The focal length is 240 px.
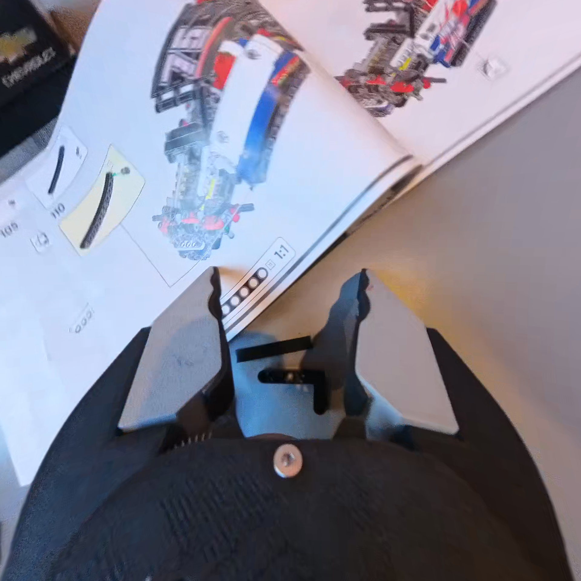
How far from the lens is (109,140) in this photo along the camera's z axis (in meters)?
0.16

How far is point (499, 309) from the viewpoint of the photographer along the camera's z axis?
141mm

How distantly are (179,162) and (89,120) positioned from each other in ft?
0.27

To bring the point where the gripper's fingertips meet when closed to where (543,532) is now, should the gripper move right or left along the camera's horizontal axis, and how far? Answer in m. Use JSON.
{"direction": "right", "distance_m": 0.046}

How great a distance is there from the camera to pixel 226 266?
0.473 feet

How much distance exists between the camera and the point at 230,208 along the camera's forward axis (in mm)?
142

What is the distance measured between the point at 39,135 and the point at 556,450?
0.40 meters

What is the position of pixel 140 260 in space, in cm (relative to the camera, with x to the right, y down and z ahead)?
(-9.6, -1.9, 15.7)

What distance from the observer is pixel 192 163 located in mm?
146

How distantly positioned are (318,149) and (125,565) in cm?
14.7

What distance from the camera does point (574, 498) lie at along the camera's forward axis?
12.4 centimetres

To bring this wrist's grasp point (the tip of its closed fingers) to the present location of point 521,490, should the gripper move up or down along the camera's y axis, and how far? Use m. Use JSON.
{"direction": "down", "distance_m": 0.055}

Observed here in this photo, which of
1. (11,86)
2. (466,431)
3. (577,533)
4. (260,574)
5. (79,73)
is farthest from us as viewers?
(11,86)

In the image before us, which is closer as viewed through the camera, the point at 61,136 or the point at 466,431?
the point at 466,431

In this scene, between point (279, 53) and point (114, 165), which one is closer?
point (279, 53)

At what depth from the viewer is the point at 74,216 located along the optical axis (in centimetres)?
16.9

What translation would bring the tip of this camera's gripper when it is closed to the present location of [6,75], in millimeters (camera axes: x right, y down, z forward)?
(-217, -150, 35)

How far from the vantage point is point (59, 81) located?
20.0 cm

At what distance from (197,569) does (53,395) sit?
17.7cm

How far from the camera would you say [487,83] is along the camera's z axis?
159 mm

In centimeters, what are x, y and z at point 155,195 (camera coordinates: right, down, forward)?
(-8.6, -6.1, 15.5)

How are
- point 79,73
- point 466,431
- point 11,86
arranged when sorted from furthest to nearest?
point 11,86 > point 79,73 > point 466,431

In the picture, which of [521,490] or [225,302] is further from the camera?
[225,302]

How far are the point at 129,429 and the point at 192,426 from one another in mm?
14

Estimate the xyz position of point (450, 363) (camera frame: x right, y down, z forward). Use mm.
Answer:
(49, 23, 75)

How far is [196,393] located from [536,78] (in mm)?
262

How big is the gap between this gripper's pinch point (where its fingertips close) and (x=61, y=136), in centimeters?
19.2
